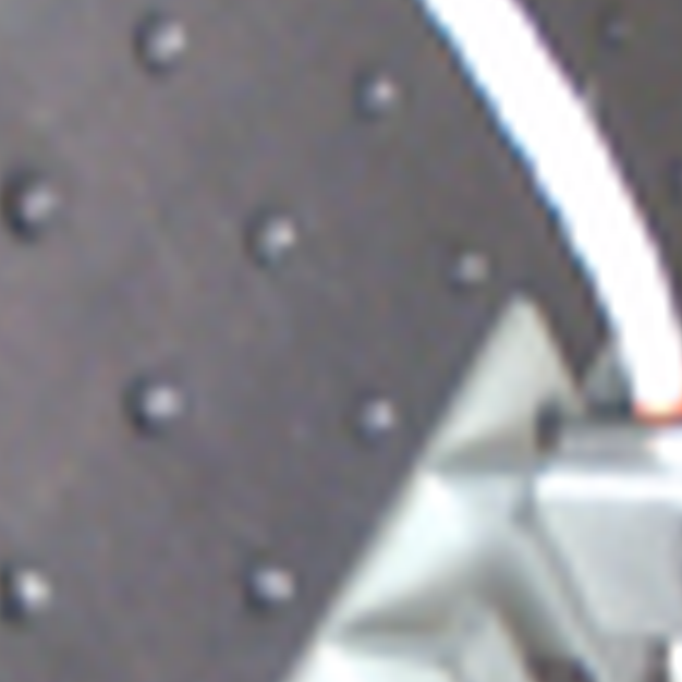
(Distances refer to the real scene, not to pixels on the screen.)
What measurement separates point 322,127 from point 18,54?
4.6cm

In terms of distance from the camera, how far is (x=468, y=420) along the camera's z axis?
192 millimetres

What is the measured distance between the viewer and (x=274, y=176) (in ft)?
0.574

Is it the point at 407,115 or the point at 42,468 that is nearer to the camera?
the point at 42,468

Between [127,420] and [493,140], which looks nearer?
[127,420]

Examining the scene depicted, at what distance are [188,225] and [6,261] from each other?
0.026 meters

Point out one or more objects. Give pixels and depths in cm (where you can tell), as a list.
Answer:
- grey fixture clip (481, 675): 15.6 cm
- cable (481, 30)

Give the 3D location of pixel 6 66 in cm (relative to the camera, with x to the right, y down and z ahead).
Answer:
(-4.0, -2.5, 15.2)

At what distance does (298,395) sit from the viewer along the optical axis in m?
0.176

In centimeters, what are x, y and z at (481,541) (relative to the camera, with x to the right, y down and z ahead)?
(2.0, 2.2, 18.5)

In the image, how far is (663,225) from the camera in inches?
8.85

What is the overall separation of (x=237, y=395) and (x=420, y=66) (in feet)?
0.162

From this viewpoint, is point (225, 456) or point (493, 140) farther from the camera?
point (493, 140)

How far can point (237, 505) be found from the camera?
169mm

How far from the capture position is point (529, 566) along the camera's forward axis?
6.63 inches

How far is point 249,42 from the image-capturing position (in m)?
0.174

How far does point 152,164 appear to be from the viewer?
0.538 feet
